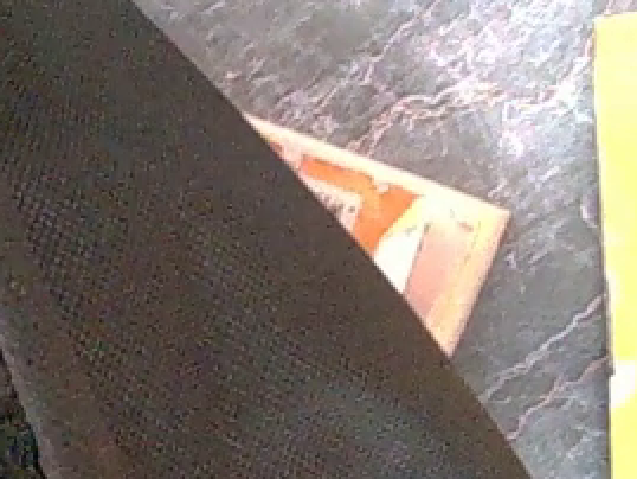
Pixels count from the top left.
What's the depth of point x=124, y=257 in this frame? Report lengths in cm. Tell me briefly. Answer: Somewhere near 14.7 centimeters.
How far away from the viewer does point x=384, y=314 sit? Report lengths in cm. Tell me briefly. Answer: Depth: 16.9 centimeters.
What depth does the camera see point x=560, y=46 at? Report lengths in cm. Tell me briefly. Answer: Maybe 21.0 centimeters.
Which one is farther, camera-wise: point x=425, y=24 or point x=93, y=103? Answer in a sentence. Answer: Point x=425, y=24 is more distant.
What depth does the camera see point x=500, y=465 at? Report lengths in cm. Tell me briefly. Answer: 16.2 centimeters from the camera.
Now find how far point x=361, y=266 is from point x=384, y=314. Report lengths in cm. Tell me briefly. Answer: approx 1.0 centimeters
